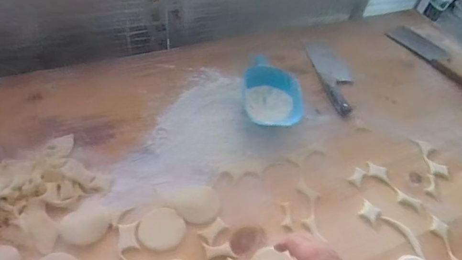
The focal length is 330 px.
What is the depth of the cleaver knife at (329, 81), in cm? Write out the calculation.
Edges: (312, 42), (348, 115)
Real size parallel to the image plane ~ 20.8 cm
Size in the image = sqrt((348 - 312)**2 + (115 - 42)**2) = 81 px
Depth = focal length * real size / size in the image = 330 * 20.8 / 81 = 84.7 cm
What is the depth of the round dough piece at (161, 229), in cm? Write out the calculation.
Edges: (137, 229), (185, 229)
Real size parallel to the image plane ~ 7.6 cm
Size in the image = 185 - 137 = 48 px
Depth = focal length * real size / size in the image = 330 * 7.6 / 48 = 52.2 cm
